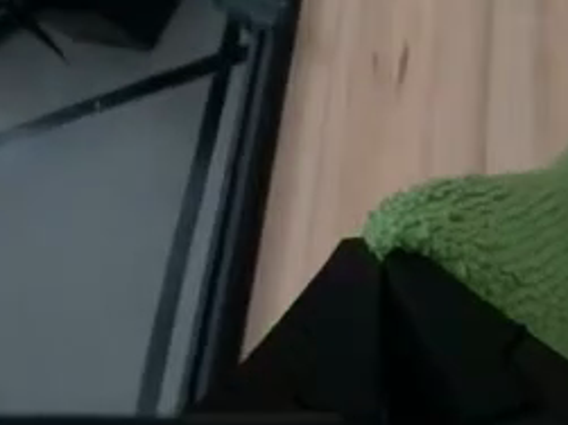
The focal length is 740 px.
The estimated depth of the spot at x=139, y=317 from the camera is 67.9in.
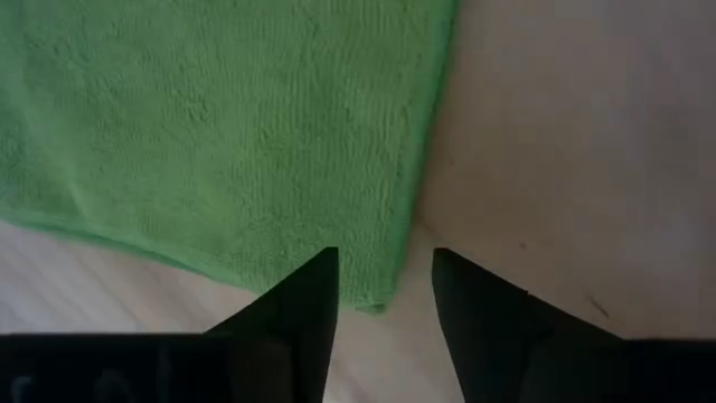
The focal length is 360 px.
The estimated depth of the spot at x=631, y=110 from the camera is 3.7in.
